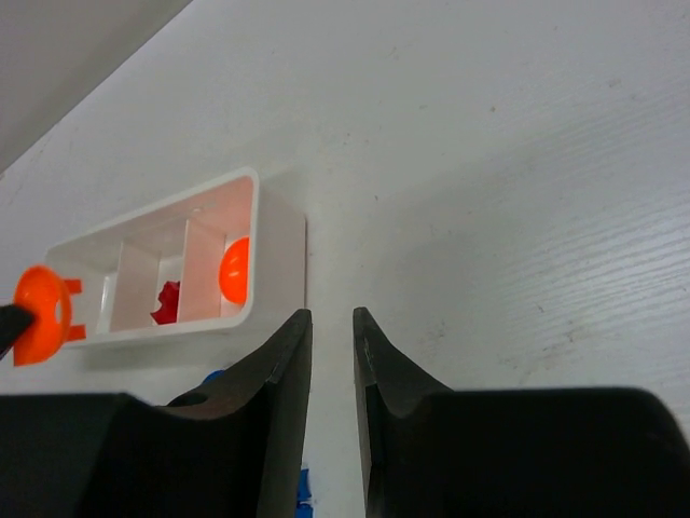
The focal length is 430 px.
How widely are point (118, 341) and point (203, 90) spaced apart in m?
0.266

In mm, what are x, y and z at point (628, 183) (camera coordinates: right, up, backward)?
(134, 37, -201)

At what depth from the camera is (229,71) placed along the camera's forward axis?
0.409 m

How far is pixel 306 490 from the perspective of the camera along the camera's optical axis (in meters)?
0.252

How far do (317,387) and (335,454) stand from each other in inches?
1.60

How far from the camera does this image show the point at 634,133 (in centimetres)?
20.5

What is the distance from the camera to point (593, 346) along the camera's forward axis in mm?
193

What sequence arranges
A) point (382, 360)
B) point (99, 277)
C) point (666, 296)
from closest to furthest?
point (382, 360) < point (666, 296) < point (99, 277)

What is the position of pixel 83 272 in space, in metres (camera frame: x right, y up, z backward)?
(-0.262, -0.010, -0.420)

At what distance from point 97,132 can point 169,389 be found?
378mm

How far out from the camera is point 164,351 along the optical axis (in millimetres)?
359

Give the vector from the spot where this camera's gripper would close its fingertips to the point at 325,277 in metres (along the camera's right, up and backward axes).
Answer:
(-0.010, 0.009, -0.137)

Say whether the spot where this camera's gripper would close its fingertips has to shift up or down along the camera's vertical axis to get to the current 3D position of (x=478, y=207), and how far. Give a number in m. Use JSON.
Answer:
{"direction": "up", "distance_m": 0.050}

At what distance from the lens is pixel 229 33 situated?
0.427 metres

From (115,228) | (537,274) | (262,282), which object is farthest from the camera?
(115,228)

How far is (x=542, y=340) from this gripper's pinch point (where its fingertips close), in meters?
0.116

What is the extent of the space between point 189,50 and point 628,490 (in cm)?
53.7

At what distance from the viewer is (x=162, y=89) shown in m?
0.475

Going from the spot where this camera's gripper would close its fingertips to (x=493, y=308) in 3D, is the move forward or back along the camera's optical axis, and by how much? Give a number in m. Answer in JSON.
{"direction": "forward", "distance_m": 0.073}

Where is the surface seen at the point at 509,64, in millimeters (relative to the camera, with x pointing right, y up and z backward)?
(96, 117, -250)

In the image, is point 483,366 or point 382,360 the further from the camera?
point 483,366

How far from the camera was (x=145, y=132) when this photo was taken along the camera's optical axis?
472 millimetres

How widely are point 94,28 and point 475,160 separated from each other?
0.540 meters

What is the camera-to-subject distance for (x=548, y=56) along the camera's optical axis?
0.238 meters

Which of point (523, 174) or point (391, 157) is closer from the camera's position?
point (523, 174)

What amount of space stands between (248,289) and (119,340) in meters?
0.125

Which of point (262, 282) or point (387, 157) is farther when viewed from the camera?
point (387, 157)
